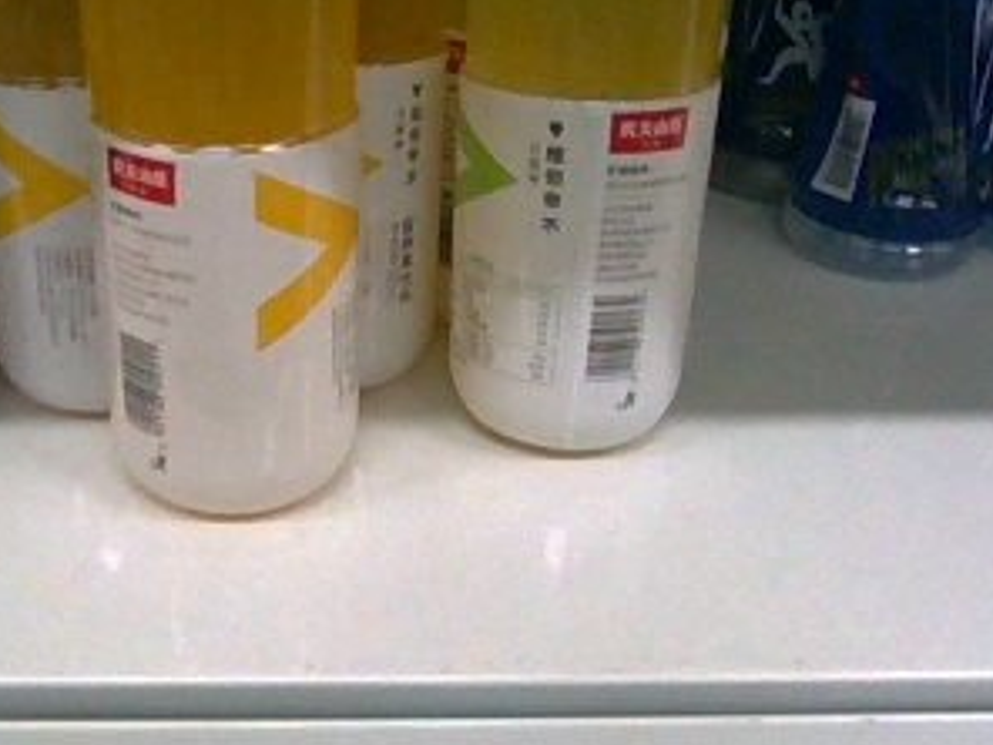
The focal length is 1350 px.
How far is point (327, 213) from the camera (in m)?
0.311
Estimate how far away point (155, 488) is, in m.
0.343
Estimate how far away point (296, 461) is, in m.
0.338
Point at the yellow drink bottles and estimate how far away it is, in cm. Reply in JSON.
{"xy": [229, 105], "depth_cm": 29.0}
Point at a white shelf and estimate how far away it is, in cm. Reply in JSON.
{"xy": [340, 632], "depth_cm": 31.1}
